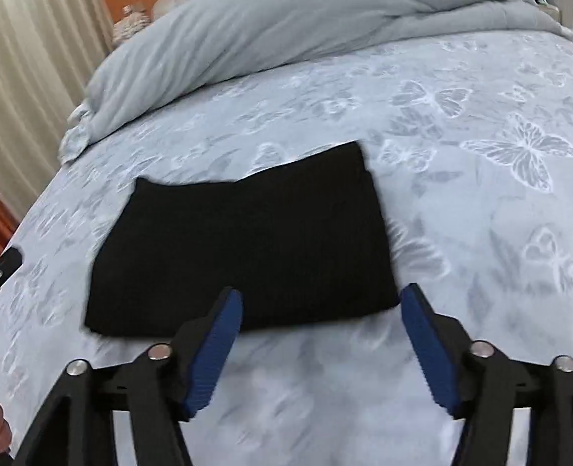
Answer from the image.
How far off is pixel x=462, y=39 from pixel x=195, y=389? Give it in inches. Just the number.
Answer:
36.1
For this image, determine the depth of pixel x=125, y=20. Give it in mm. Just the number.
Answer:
1537
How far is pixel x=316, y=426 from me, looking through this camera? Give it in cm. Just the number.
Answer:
19.1
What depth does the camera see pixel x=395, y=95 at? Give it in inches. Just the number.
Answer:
18.5
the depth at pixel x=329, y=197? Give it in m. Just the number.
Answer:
0.257
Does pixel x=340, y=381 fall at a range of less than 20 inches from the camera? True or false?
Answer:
true
